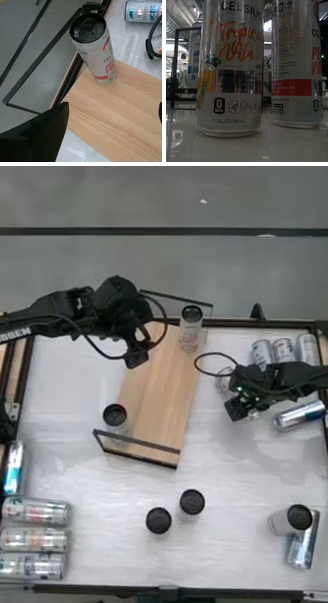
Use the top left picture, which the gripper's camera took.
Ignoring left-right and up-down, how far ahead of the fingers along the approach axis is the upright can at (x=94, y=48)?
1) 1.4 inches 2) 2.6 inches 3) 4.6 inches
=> 3)
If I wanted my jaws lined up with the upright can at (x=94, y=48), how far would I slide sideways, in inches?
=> Left 0.7 inches.
